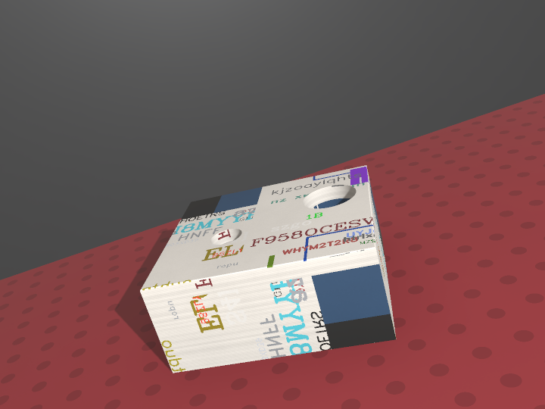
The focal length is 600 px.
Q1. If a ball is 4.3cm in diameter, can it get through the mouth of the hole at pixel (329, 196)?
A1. No.

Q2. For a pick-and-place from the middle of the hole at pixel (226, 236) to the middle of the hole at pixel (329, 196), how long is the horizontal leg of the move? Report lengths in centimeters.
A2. 6.2cm.

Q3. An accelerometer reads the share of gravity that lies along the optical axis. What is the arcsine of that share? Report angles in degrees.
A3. 22°.

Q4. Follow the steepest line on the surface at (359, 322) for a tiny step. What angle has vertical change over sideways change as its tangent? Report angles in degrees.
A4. 90°.

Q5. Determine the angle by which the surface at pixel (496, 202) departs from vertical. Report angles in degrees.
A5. 90°.

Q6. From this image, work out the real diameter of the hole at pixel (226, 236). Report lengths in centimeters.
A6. 1.8cm.

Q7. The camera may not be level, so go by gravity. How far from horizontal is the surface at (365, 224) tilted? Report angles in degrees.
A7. 0°.

